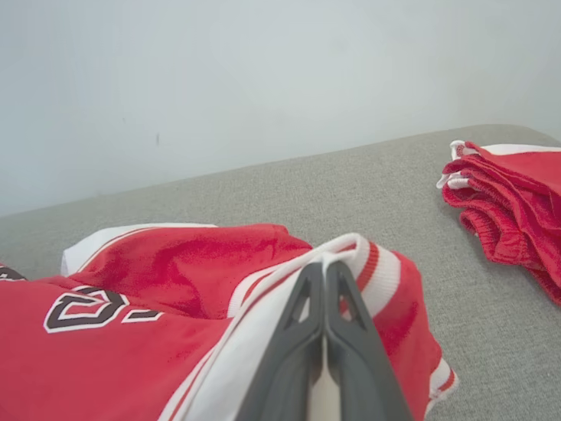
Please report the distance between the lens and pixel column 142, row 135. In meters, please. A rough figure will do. 0.60 m or so.
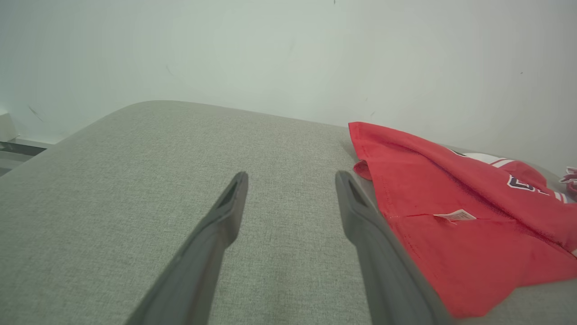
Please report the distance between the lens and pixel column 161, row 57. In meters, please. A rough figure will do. 0.56 m or so.
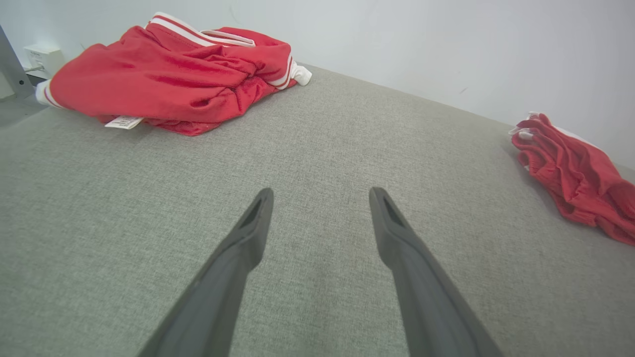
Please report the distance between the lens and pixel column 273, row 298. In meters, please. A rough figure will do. 0.15 m or so.
